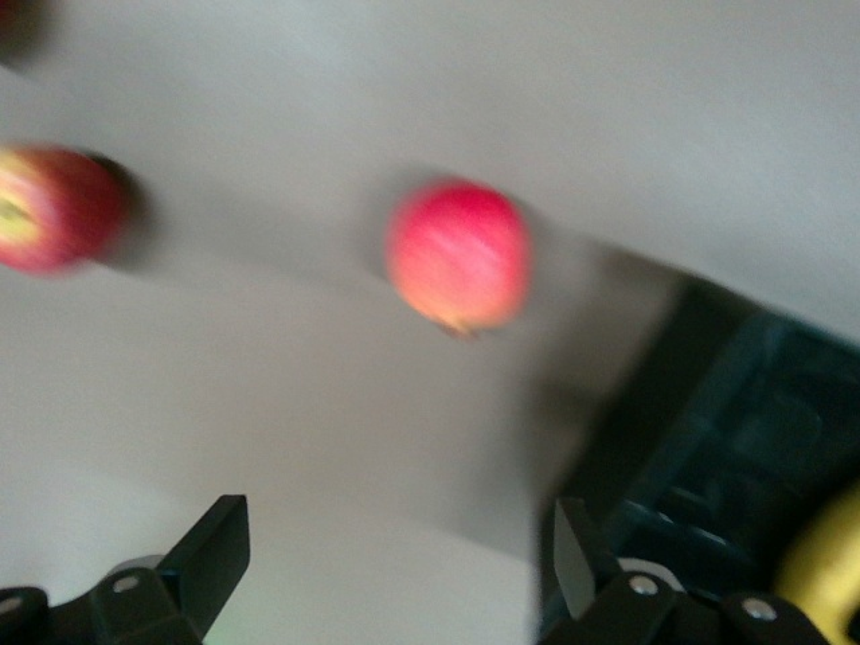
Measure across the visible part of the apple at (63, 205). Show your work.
Actual size: about 7.2 cm
Edges: (63, 148), (63, 272)
Size in pixels = 272 - 148 = 124 px
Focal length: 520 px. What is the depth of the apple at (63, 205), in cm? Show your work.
Depth = focal length * actual size / size in pixels = 520 * 7.2 / 124 = 30.2 cm
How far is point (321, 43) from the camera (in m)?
0.293
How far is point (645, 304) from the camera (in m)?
0.330
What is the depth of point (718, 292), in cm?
32.0
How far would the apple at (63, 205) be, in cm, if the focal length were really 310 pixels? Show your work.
Depth = focal length * actual size / size in pixels = 310 * 7.2 / 124 = 18.0 cm
